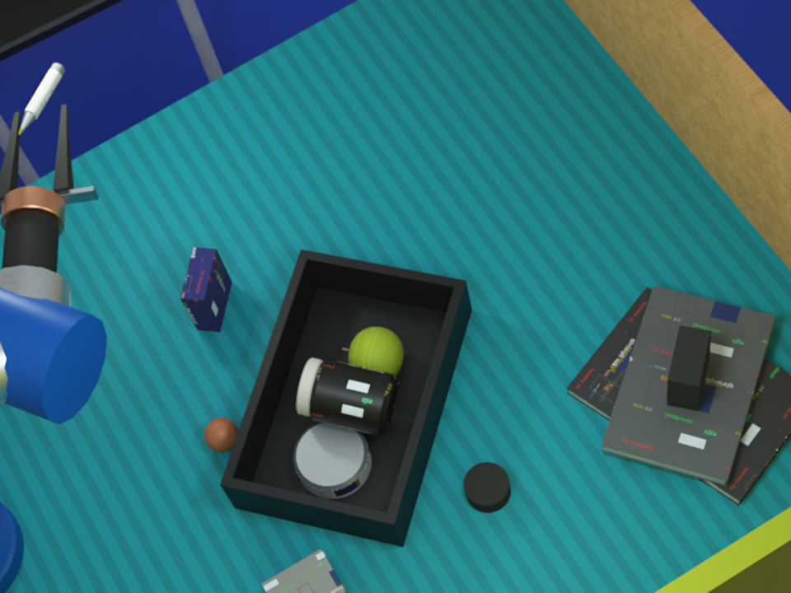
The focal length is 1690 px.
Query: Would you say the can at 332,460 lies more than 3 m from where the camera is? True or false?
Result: false
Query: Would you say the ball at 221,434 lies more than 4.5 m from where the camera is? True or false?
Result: false
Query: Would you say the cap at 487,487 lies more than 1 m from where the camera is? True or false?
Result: true
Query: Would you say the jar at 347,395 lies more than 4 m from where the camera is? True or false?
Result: false
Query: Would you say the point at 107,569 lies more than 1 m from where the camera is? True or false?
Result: true
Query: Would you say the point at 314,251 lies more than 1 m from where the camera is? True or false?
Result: true
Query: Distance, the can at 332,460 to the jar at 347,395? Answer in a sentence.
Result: The direct distance between the can at 332,460 and the jar at 347,395 works out to 0.08 m.
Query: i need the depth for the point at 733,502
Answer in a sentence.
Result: The point at 733,502 lies at roughly 1.84 m from the camera.
